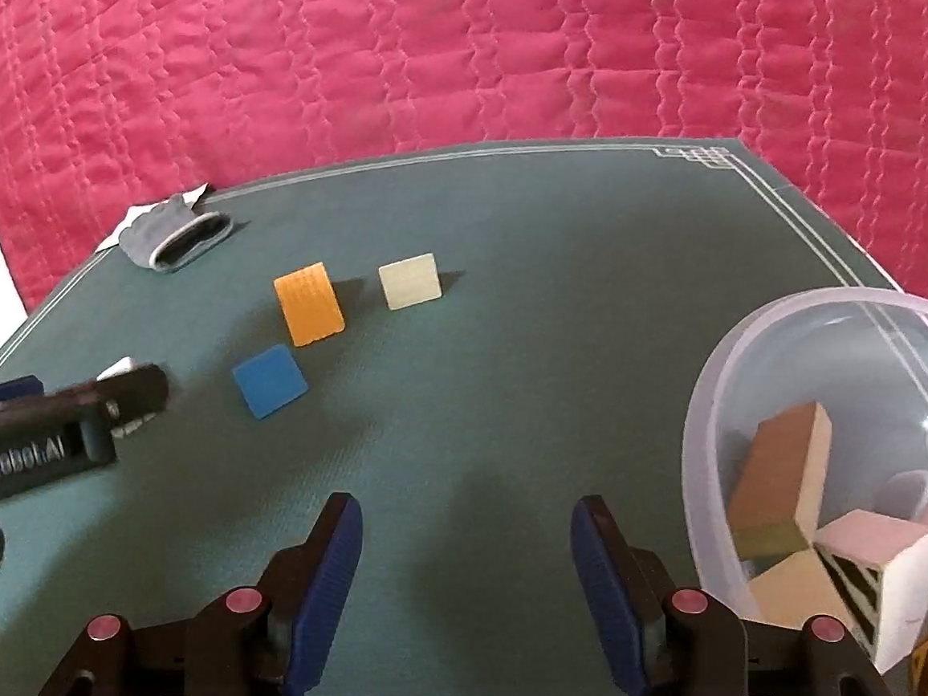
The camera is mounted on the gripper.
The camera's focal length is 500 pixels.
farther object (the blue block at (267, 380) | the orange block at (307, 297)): the orange block
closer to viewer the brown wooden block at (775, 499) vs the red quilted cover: the brown wooden block
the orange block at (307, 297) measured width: 0.030 meters
